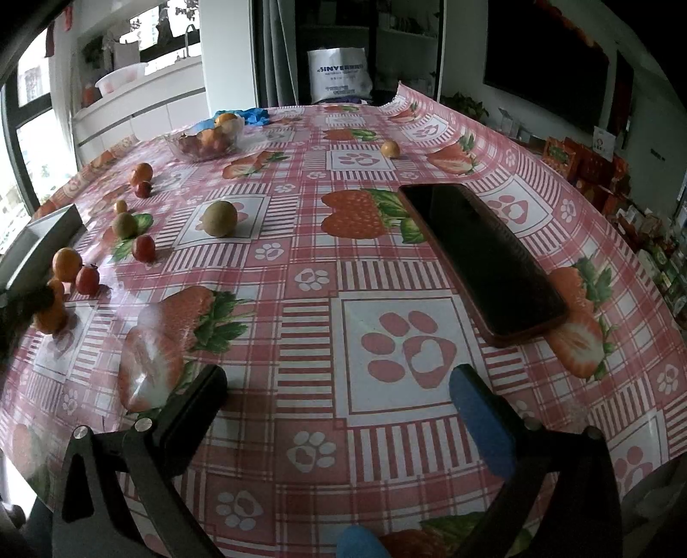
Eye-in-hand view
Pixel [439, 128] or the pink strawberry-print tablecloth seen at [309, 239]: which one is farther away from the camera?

Pixel [439, 128]

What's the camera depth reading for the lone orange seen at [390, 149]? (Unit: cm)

27.9 cm

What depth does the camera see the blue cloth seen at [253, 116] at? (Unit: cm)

46.6 cm

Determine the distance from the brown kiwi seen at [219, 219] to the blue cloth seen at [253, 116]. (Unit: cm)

45.9 cm

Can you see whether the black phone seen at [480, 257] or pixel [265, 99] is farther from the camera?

Pixel [265, 99]

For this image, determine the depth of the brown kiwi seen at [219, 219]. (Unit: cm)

17.2 cm

